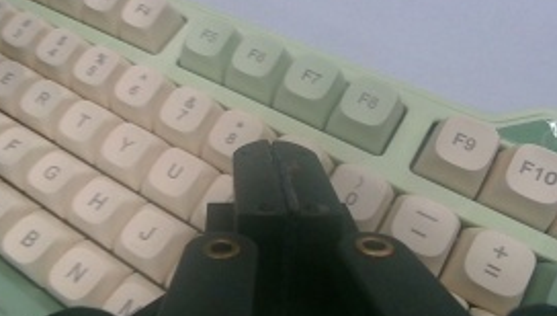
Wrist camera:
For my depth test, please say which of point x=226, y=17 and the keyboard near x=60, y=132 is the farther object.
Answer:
point x=226, y=17
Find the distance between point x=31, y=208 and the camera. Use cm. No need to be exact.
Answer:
13cm
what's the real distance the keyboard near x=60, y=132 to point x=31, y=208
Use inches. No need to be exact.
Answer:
1in
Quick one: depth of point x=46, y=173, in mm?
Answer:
129mm
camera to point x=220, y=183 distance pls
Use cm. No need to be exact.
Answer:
13cm
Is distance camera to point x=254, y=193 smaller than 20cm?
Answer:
yep
